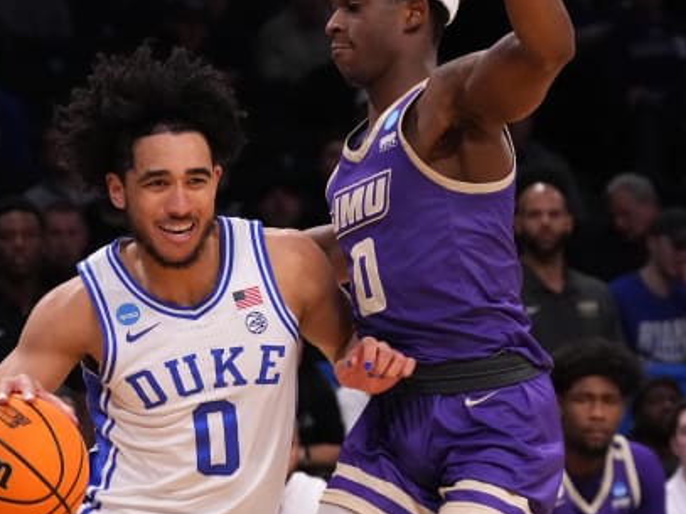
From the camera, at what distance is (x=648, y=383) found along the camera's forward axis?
992cm

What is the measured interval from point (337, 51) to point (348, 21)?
0.28 ft

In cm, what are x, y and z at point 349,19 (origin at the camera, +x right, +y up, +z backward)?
(2, 64, -568)

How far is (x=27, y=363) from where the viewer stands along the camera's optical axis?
538 centimetres

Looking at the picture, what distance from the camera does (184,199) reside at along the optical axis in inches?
211

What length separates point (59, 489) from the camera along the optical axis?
16.7ft

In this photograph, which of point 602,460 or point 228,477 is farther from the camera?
point 602,460

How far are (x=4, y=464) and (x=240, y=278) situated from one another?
2.76 ft

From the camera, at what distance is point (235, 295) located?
5.47 meters

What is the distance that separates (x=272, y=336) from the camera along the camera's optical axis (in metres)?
5.45

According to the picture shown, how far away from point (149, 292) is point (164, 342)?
0.15m

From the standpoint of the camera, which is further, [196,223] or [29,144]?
[29,144]

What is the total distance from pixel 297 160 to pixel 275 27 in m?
1.19

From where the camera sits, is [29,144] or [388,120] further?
[29,144]

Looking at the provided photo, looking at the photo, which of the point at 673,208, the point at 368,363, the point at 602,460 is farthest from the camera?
the point at 673,208

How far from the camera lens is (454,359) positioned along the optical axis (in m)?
5.43

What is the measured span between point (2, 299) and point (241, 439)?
452cm

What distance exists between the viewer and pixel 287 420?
5.54 metres

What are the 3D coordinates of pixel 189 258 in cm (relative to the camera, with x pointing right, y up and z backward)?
(-39, 0, -542)

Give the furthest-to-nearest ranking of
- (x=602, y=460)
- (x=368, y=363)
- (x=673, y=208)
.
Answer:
(x=673, y=208) > (x=602, y=460) > (x=368, y=363)

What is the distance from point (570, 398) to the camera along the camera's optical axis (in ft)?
28.8

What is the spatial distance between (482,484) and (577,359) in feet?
11.4

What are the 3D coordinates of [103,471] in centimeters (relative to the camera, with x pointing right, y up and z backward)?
(-63, -56, -552)
